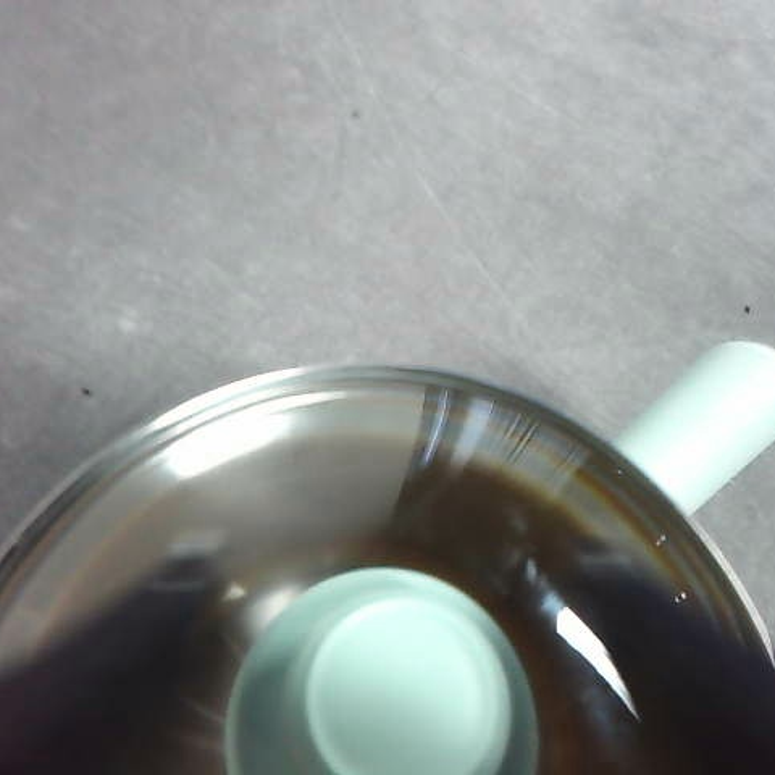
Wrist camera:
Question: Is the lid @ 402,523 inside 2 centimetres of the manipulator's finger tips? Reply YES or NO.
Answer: NO

